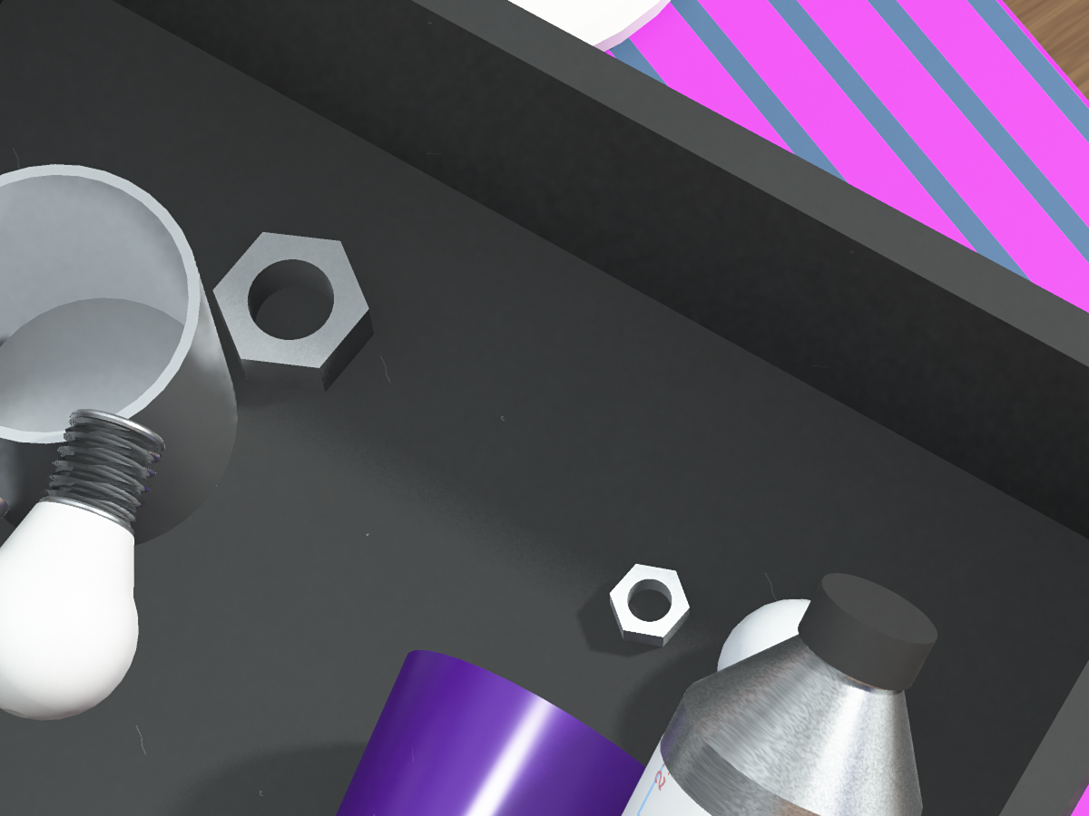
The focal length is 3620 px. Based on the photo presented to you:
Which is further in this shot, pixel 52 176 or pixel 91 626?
pixel 52 176

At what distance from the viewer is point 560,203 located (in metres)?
1.008

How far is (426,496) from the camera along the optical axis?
3.333ft

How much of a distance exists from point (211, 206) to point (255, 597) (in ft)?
0.391

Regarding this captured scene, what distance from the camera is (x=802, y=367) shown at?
39.95 inches

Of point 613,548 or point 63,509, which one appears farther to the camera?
point 613,548

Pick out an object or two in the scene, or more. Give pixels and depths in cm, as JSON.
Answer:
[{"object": "nut", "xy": [275, 274], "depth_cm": 102.6}]

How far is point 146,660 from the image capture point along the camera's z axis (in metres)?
1.002

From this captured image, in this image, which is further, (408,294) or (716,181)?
(408,294)

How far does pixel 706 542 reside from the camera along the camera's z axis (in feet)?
3.311

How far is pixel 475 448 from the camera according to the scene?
1020 millimetres

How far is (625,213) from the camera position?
987 mm

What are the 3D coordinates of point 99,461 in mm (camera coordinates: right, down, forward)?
(-111, 13, 902)

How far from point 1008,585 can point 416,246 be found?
0.639 ft

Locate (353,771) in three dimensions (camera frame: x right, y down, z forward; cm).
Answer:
(-5.2, 9.9, 99.0)

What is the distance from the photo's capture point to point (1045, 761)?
0.866m

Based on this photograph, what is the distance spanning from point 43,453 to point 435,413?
0.134 metres

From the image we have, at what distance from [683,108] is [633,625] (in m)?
0.151
